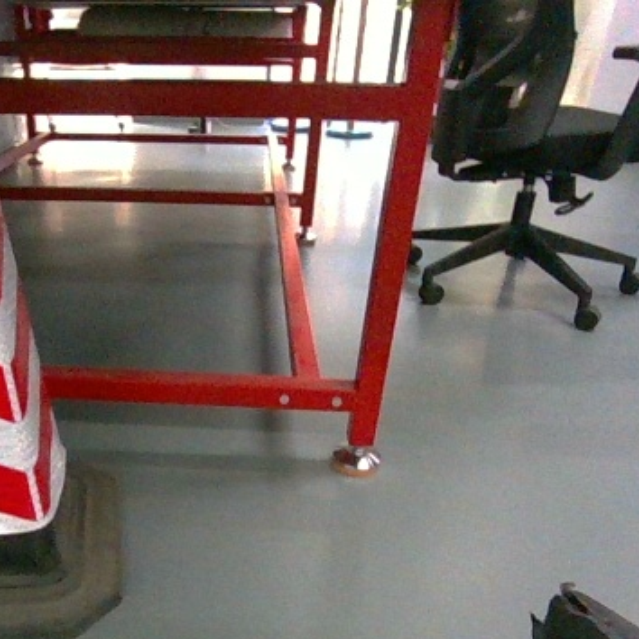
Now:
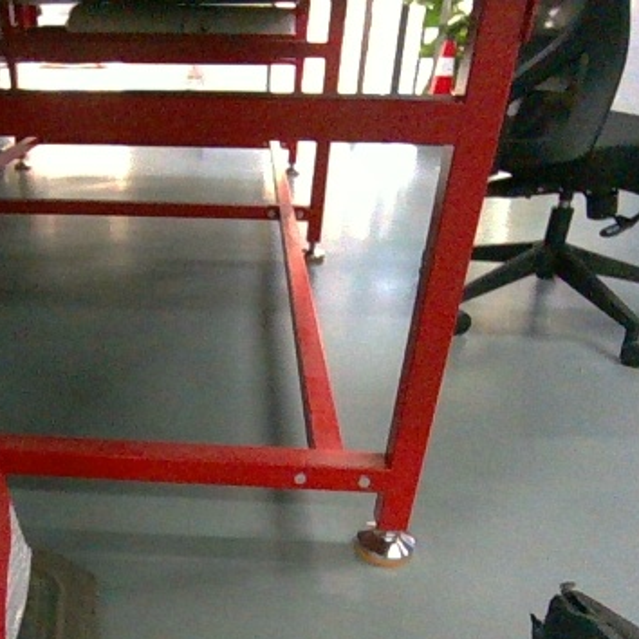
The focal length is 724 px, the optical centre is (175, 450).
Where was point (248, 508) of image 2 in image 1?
[242, 433]
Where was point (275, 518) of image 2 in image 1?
[264, 441]
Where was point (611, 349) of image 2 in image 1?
[567, 316]
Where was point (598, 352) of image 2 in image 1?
[556, 320]
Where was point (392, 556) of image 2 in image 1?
[361, 468]
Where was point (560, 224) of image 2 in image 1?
[524, 206]
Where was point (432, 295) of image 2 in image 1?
[387, 242]
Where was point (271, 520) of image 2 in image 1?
[261, 443]
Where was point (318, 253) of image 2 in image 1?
[310, 237]
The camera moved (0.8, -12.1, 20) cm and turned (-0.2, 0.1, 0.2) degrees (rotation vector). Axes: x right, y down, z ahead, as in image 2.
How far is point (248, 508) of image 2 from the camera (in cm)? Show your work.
Same point in image 1: (242, 433)
Lens distortion: small
With the camera's turn undone = (242, 433) rotated by (0.2, -0.1, -0.2) degrees = (241, 430)
Parallax in y = 430 - 508 = -78 px
Pixels from centre = 430 - 450 = -20 px
Depth = (focal length * move down - pixels from centre * move ahead) / parallax = (724 * (-12.1) - (-20) * 20) / (-78) = (-8760.4 - (-400)) / (-78) = -8360.4 / (-78) = 107.2 cm
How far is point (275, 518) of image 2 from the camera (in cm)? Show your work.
Same point in image 1: (264, 441)
Lens distortion: small
With the camera's turn undone = (264, 441) rotated by (0.2, -0.1, -0.2) degrees = (263, 438)
Parallax in y = 438 - 518 = -80 px
Pixels from centre = 438 - 450 = -12 px
Depth = (focal length * move down - pixels from centre * move ahead) / parallax = (724 * (-12.1) - (-12) * 20) / (-80) = (-8760.4 - (-240)) / (-80) = -8520.4 / (-80) = 106.5 cm
